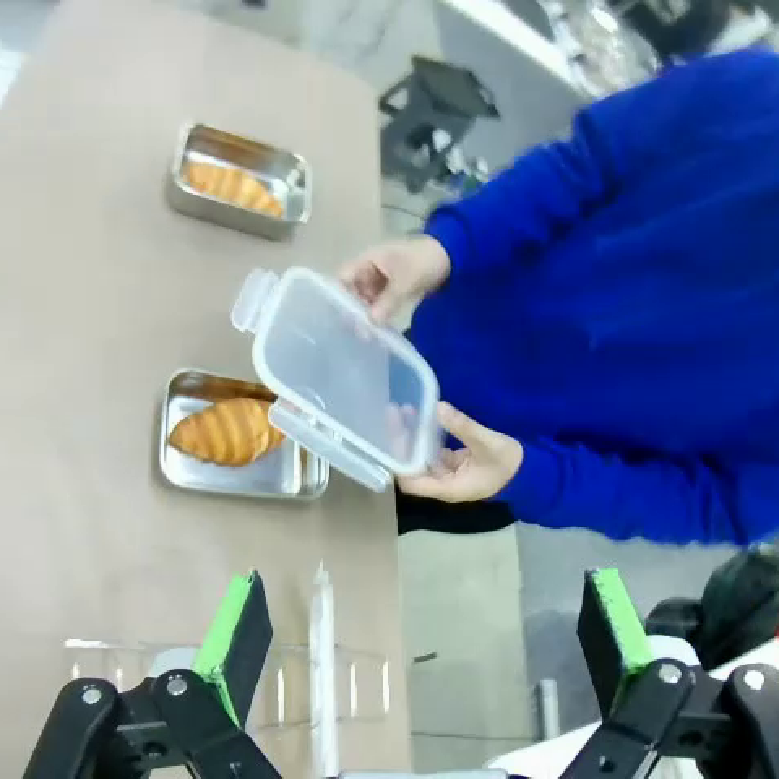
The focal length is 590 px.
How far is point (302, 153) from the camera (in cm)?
85.8
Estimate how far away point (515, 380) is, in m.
0.651
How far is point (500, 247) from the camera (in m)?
0.591
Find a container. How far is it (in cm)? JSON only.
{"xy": [284, 174], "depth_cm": 81.1}
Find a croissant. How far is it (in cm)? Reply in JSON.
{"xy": [231, 434], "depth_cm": 60.6}
